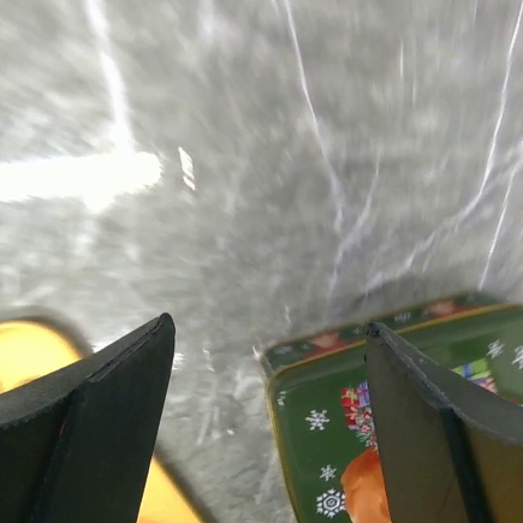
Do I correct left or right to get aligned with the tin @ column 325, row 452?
Right.
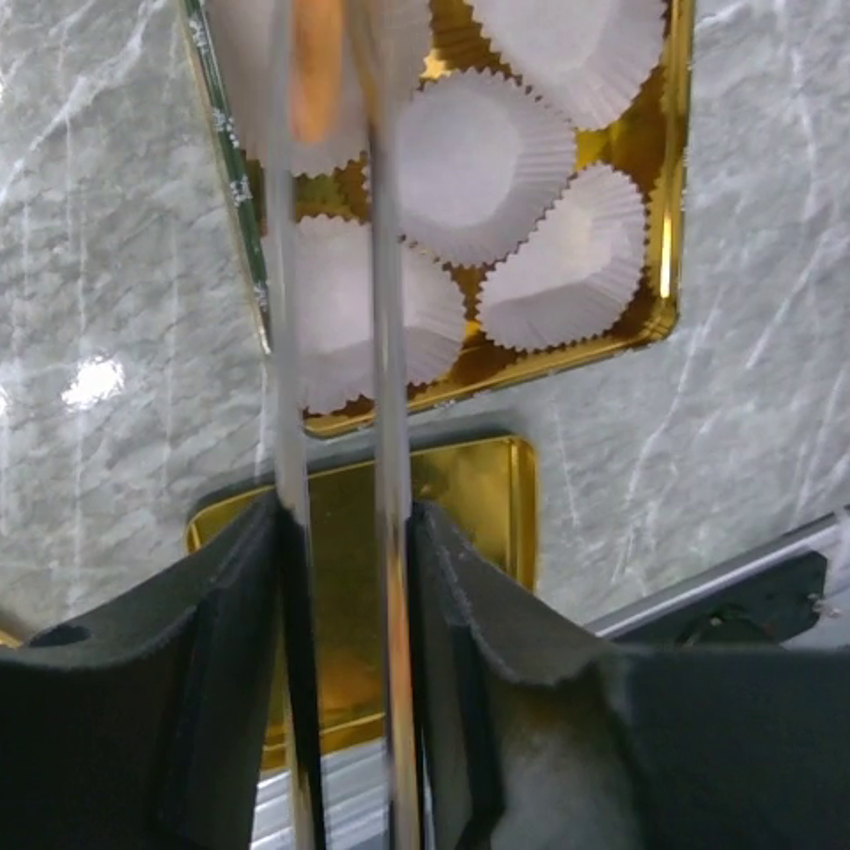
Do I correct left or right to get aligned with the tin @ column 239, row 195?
Left.
